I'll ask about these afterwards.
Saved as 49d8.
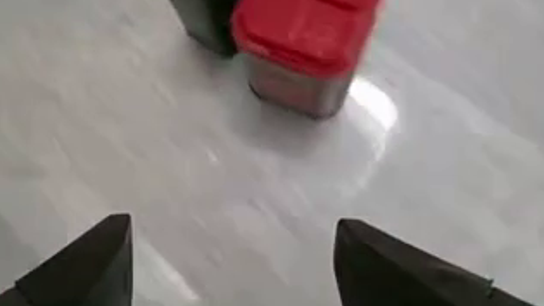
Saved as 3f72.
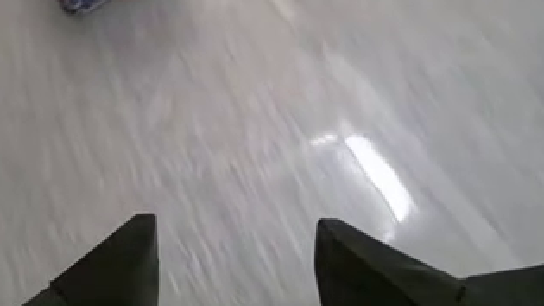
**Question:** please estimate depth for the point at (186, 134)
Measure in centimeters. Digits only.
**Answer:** 26.4

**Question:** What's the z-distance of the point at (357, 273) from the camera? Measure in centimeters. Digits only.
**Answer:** 8.8

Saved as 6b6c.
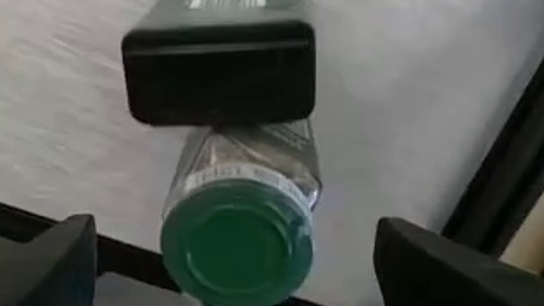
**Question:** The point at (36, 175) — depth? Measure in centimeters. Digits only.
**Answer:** 27.6

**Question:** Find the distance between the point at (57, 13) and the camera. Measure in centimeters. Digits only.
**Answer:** 24.0

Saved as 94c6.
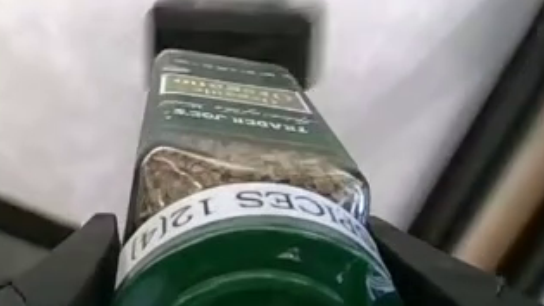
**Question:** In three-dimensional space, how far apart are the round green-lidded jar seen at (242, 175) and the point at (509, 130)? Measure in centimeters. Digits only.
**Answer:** 22.4

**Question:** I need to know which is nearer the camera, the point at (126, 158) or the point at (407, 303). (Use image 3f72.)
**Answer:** point at (407, 303)

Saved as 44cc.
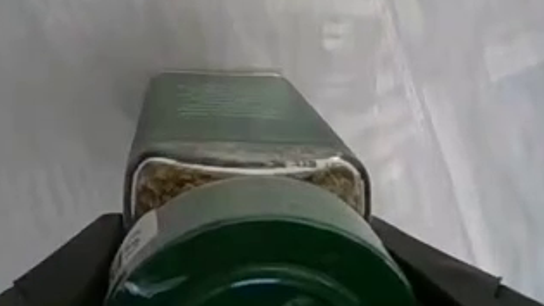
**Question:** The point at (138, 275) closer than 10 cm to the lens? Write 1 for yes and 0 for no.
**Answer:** 1

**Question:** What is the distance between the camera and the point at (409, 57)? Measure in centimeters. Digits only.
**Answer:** 17.5

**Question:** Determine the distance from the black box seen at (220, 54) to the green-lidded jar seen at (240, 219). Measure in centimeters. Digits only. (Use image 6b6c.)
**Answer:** 4.8

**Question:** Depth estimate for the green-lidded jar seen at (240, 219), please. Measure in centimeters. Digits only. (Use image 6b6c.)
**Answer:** 15.7

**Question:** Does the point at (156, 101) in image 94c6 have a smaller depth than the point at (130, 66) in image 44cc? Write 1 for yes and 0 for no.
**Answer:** 1

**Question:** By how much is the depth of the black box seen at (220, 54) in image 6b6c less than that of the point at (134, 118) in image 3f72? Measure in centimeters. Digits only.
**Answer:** 10.5

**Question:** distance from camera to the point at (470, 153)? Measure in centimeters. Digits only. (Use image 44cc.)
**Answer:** 18.7

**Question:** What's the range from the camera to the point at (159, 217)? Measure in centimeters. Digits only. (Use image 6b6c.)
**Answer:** 28.6

